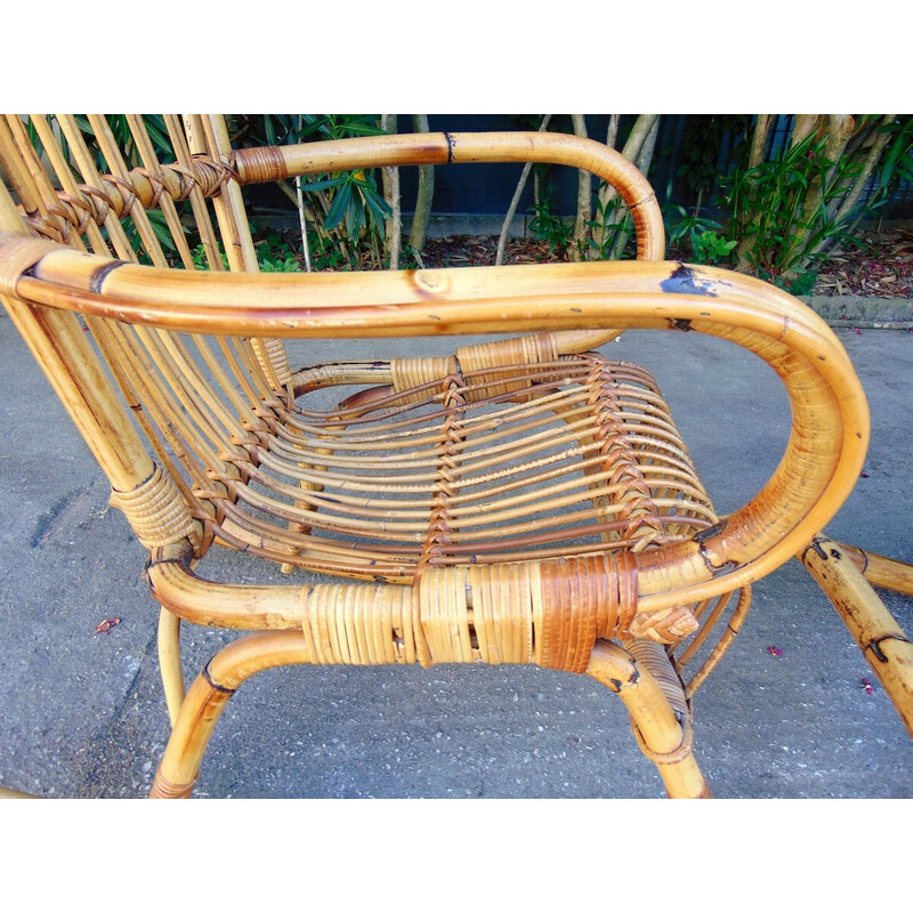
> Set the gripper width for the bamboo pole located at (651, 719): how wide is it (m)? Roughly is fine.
0.03 m
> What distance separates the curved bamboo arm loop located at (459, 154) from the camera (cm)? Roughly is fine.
92 cm
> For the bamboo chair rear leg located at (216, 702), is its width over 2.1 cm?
Yes
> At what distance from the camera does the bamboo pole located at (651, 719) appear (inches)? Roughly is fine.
27 in
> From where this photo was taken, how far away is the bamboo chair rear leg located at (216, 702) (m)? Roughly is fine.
0.73 m
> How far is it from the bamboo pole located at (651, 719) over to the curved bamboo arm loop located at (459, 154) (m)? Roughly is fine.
0.58 m
